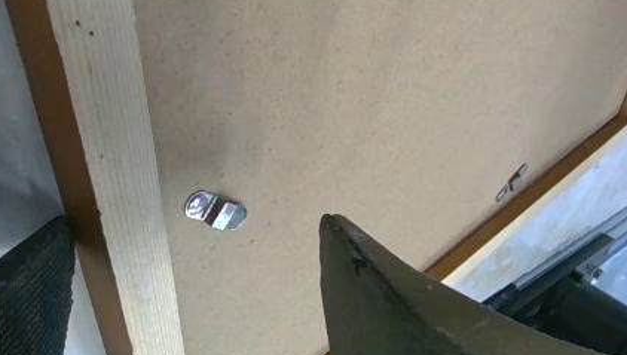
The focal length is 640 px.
the spot at (305, 228) depth	8.5 inches
farther target (the spot at (471, 3), the spot at (86, 352))	the spot at (471, 3)
closer to viewer the spot at (251, 195) vs the spot at (590, 184)	the spot at (251, 195)
viewer distance to the spot at (609, 346)	20.6 inches
the spot at (580, 299) observed depth	21.5 inches
